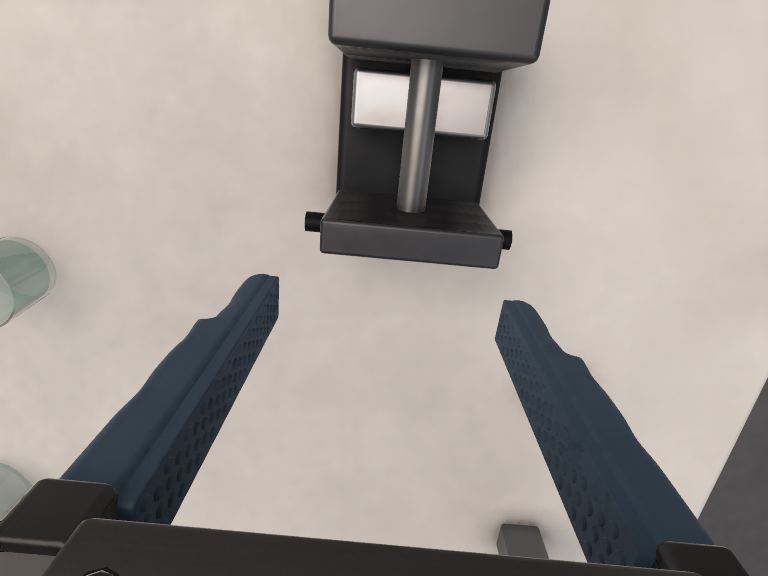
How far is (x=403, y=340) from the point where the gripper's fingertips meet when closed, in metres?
0.322

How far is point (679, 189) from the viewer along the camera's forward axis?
41.9cm

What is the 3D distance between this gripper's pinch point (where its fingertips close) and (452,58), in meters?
0.188

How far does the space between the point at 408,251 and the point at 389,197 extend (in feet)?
0.302

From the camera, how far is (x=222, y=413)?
111mm

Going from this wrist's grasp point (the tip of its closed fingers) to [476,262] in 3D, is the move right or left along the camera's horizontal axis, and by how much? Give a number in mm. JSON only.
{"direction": "right", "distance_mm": 61}

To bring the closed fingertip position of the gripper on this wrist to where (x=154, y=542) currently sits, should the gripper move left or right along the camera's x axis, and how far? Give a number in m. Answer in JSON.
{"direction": "left", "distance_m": 0.030}

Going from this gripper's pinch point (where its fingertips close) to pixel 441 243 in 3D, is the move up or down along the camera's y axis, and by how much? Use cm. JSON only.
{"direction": "up", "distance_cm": 3.7}

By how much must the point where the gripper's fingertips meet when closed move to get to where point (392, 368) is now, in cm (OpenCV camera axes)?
(0.7, 8.1, 33.2)

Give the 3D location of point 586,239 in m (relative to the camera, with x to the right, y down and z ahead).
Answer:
(0.195, -0.047, 0.439)

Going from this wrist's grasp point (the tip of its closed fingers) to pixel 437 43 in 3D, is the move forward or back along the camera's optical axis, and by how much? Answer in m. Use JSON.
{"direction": "forward", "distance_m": 0.093}

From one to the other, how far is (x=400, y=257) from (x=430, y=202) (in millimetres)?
91

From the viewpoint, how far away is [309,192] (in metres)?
0.427

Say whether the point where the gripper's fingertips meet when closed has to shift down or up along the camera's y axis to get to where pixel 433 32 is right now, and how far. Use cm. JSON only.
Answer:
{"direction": "up", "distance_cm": 15.2}

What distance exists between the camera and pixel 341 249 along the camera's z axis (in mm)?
310

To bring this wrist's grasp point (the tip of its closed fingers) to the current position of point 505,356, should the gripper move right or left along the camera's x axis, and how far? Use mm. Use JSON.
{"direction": "right", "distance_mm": 40}

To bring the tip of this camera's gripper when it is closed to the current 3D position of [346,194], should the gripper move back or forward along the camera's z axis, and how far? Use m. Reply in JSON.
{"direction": "forward", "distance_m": 0.212}

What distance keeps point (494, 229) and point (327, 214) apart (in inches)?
4.57

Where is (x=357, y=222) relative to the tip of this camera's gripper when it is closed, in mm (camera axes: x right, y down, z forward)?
(-20, -51, 135)

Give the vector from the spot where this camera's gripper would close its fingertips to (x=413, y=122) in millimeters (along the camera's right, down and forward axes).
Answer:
(19, -123, 150)
